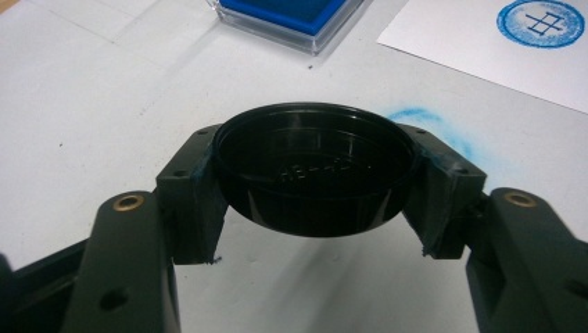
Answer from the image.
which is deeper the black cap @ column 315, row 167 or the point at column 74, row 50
It's the point at column 74, row 50.
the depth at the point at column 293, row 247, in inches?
5.4 in or so.
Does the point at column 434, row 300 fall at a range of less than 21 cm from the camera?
Yes
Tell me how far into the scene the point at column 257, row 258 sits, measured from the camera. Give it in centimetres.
Looks like 13.7 cm.
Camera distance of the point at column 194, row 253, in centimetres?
Approximately 7.8 cm.
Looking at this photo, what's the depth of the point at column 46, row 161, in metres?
Close to 0.187 m.
